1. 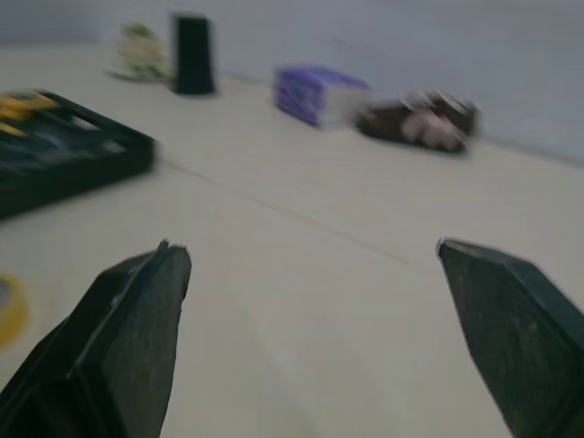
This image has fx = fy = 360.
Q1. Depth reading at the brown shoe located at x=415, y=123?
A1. Looks like 48.3 cm.

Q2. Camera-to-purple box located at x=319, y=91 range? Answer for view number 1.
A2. Close to 50.5 cm.

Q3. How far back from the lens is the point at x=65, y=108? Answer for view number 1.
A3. 40.3 cm or so.

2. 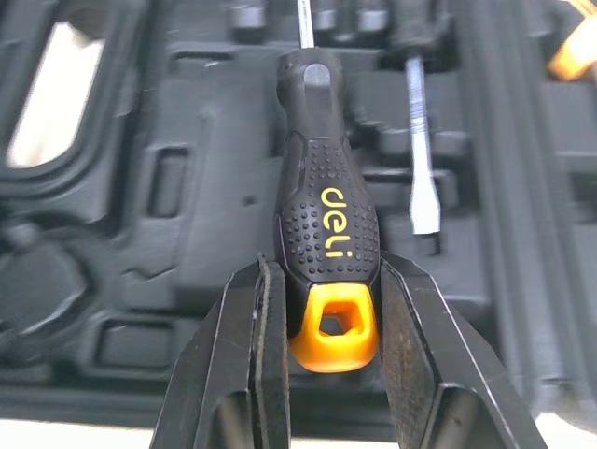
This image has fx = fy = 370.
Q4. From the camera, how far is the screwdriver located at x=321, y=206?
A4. Approximately 8.7 cm.

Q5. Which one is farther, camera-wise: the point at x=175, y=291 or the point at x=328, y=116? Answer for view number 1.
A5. The farther one is the point at x=328, y=116.

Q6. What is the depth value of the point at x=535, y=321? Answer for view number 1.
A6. It's 6.3 cm away.

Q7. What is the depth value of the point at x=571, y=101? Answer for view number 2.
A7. About 13.3 cm from the camera.

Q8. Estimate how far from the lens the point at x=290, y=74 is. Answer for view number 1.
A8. The camera is 51.4 cm from the point at x=290, y=74.

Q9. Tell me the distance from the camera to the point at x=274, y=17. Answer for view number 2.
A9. The depth is 16.0 cm.

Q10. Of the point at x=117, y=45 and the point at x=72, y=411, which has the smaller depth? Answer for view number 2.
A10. Should be the point at x=72, y=411.

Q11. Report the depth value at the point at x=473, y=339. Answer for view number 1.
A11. I'd say 8.4 cm.

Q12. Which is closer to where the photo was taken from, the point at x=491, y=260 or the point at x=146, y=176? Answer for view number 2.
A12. That's the point at x=491, y=260.

